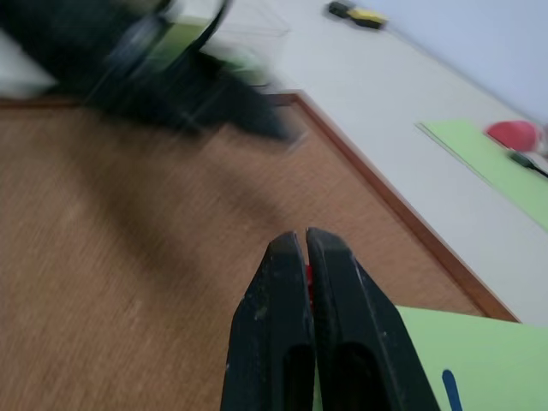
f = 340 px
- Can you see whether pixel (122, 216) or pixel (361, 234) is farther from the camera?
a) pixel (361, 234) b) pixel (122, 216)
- a
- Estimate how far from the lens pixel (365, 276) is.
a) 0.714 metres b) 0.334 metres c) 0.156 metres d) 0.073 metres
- d
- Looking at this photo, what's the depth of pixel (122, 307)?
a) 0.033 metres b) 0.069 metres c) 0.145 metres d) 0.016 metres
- c
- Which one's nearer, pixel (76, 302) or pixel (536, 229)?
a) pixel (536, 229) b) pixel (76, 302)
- b
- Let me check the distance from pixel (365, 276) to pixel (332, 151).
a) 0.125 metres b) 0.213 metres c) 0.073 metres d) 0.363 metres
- b
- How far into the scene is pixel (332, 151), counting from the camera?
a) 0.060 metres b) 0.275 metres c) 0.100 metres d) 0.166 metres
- b
